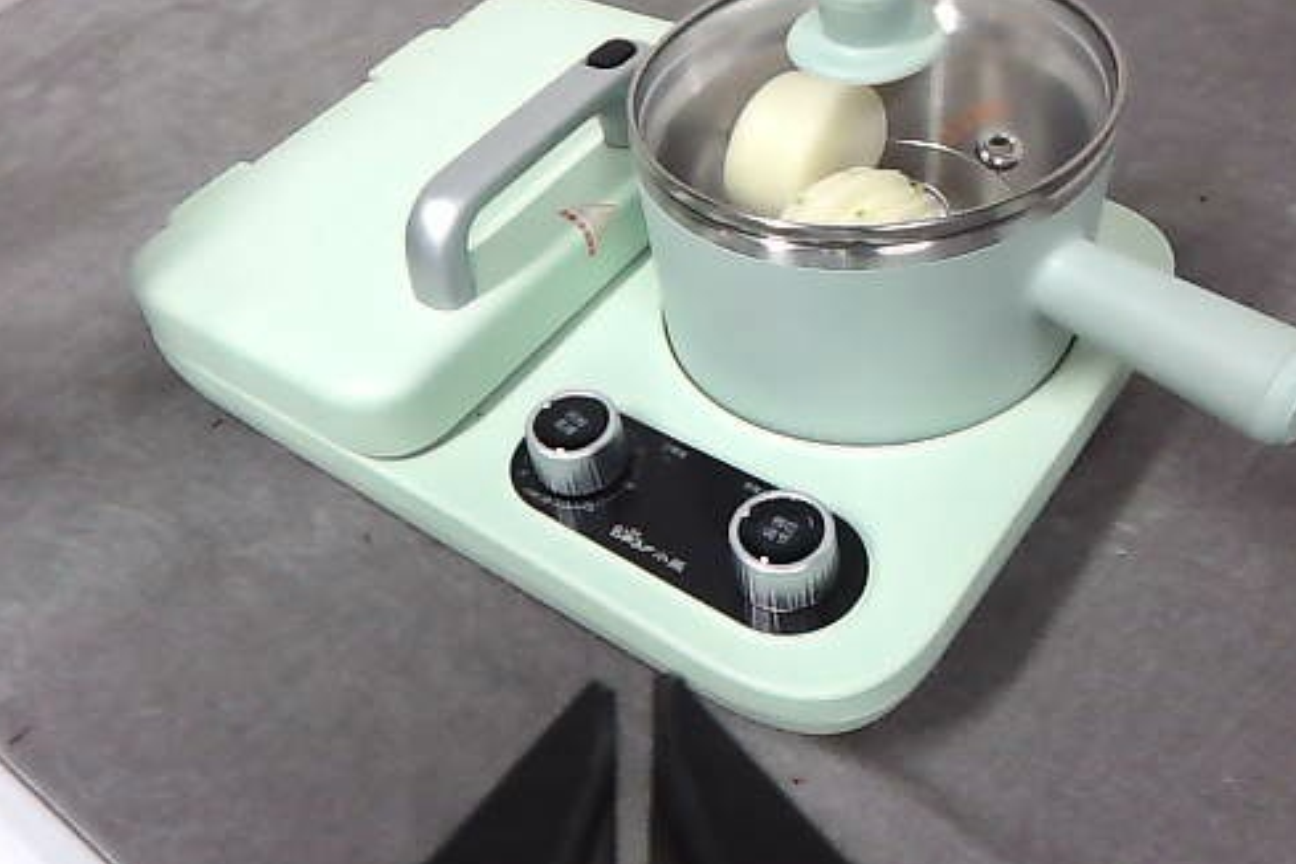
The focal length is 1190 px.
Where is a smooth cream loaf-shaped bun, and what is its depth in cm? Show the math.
Position in the image: (804, 131)
Edges: (724, 171), (875, 94)
Size in pixels = √((875 - 724)² + (171 - 94)²) = 169 px
Actual size ≈ 5.7 cm
Depth = focal length · actual size / size in pixels = 1190 · 5.7 / 169 = 40.1 cm
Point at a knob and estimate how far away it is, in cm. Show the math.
Position in the image: (780, 531)
Edges: (771, 491), (801, 609)
Size in pixels = √((801 - 771)² + (609 - 491)²) = 122 px
Actual size ≈ 3.8 cm
Depth = focal length · actual size / size in pixels = 1190 · 3.8 / 122 = 37.1 cm
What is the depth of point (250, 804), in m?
0.410
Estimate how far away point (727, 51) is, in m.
0.422
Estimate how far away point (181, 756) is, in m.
0.426
